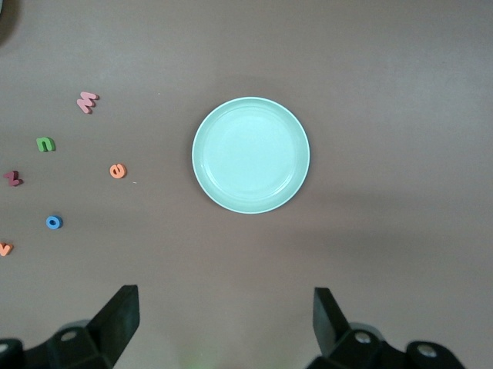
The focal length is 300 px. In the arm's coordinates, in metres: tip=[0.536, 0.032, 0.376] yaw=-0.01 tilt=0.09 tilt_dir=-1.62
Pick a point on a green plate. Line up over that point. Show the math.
Green plate: at (251, 155)
Going straight down, the gripper lands at: (240, 176)
Offset right in the picture ≈ 0.019 m
Offset up in the picture ≈ 0.037 m
Picture right, in the arm's axes = (cos(yaw), sin(yaw)) = (cos(-0.01), sin(-0.01)) = (1.000, -0.010)
Picture up, in the arm's axes = (-sin(yaw), cos(yaw)) = (0.010, 1.000)
Move = offset right × picture right + offset up × picture up = 0.019 × (1.000, -0.010) + 0.037 × (0.010, 1.000) = (0.019, 0.037) m
New position = tip + move = (0.536, 0.032) + (0.019, 0.037) = (0.555, 0.069) m
Distance to move = √(0.019² + 0.037²) = 0.042 m
Already lined up (within 0.02 m)? 0.042 ≥ 0.02, so no
